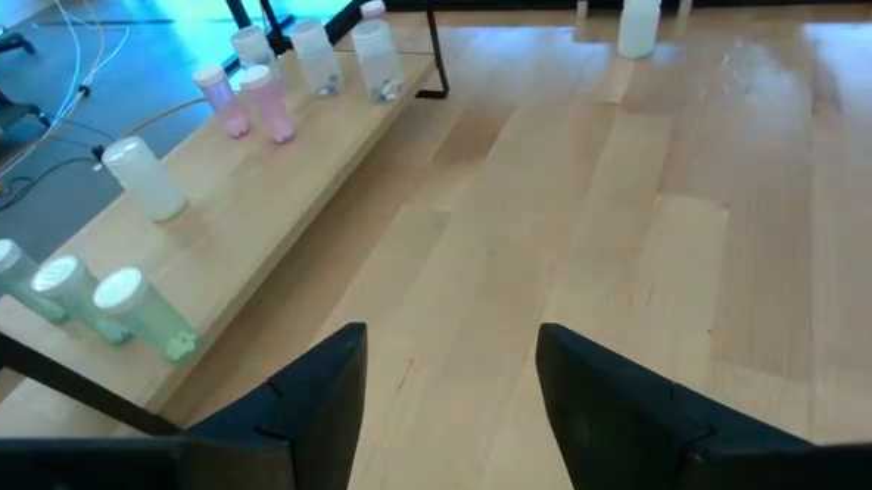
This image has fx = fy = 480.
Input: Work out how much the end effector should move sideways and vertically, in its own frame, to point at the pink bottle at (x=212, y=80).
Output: left by 177 mm, up by 69 mm
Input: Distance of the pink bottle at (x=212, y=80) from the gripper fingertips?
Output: 385 mm
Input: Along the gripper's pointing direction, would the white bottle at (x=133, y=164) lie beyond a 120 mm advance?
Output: yes
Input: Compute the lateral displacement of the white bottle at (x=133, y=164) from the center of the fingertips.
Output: left by 217 mm
